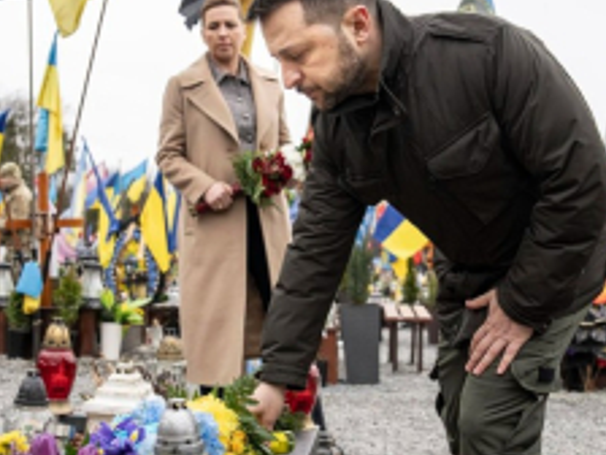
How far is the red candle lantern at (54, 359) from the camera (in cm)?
246.1
